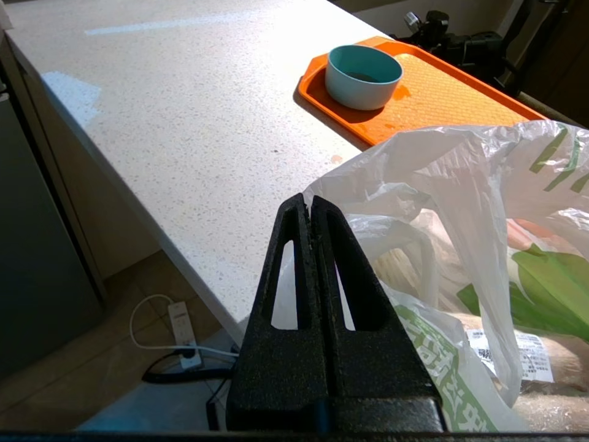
- distance from camera to the bag at pixel (x=495, y=183) (meters): 0.276
- the bag at pixel (x=495, y=183) distance from pixel (x=188, y=327) (meters): 1.056
- closer to viewer the green pack at pixel (x=556, y=288) vs pixel (x=188, y=327): green pack at pixel (x=556, y=288)
- pixel (x=81, y=281) depth (meters): 0.961
- the green pack at pixel (x=556, y=288) to pixel (x=18, y=231) dist (meters): 0.867
- extra camera distance pixel (x=18, y=231) compared to pixel (x=348, y=172) (meters): 0.478
- pixel (x=227, y=135) distance from pixel (x=18, y=59) (meters): 0.377
